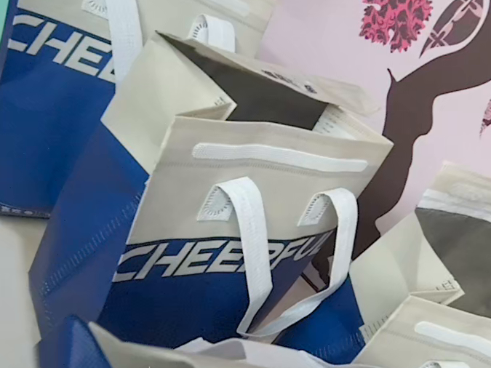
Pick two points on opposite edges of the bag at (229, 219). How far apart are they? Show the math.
Physical size ≈ 20.6 cm
Edge pixels: (76, 169), (350, 260)
Size in the image = √((350 − 76)² + (260 − 169)²) = 289 px
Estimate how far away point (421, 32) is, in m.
0.544
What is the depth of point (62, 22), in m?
0.358
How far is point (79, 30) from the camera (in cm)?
36.5
